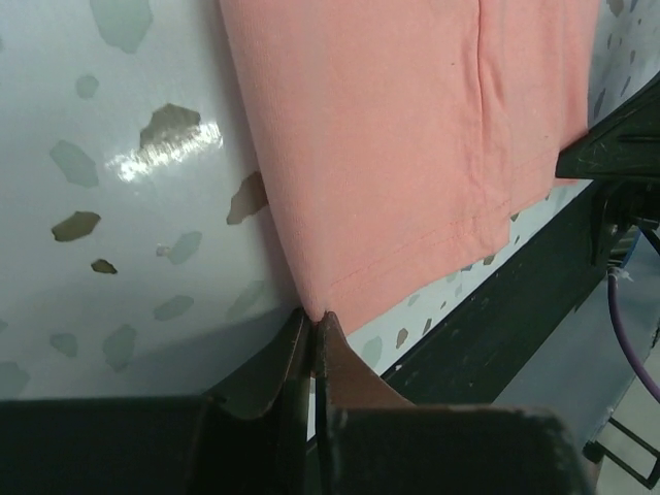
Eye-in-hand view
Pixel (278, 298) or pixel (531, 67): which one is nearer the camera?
pixel (278, 298)
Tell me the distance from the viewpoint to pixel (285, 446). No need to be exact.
roughly 6 centimeters
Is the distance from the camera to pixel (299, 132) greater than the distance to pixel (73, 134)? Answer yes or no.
yes
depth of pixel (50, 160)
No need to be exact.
roughly 9 centimeters
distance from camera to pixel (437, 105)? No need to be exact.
roughly 15 centimeters
